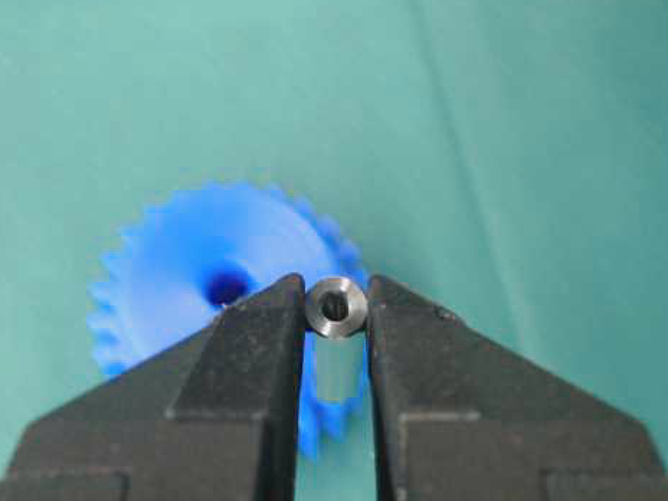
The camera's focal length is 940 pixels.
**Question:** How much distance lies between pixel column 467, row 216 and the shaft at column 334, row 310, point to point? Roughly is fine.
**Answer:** That's roughly 7 inches.

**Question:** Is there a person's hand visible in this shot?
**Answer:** No, there is no hand in view.

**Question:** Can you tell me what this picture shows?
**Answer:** Two dark gripper fingers hold a small metallic cylinder with a hole in its end, above a blue plastic gear on a green surface.

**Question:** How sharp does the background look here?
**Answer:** Quite soft and blurry.

